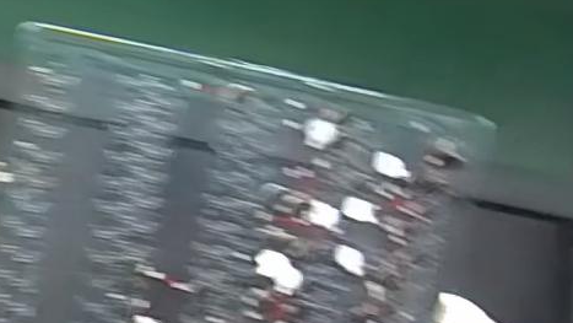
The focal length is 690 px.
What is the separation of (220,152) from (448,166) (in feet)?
0.356

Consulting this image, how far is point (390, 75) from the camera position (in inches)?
19.37

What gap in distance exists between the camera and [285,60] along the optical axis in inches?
21.05

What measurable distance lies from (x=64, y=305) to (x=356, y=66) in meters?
0.285

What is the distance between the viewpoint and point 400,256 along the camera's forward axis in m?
0.344

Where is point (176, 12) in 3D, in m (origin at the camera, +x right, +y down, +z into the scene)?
(-0.083, -0.112, 0.516)

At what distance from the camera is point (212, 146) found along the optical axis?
322mm

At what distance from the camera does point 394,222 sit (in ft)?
1.118

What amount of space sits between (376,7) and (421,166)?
0.196m

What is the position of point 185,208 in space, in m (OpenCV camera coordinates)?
(-0.047, 0.022, 0.321)

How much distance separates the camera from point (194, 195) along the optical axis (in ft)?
1.056

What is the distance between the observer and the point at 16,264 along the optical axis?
0.306 metres

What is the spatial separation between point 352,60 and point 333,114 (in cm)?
18.6

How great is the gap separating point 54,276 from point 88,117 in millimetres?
75

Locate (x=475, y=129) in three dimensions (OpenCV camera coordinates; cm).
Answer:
(8.6, -1.5, 33.9)

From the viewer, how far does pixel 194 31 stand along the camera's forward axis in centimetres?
52.3

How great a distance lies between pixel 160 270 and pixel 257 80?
9.9 cm

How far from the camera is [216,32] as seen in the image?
0.529m
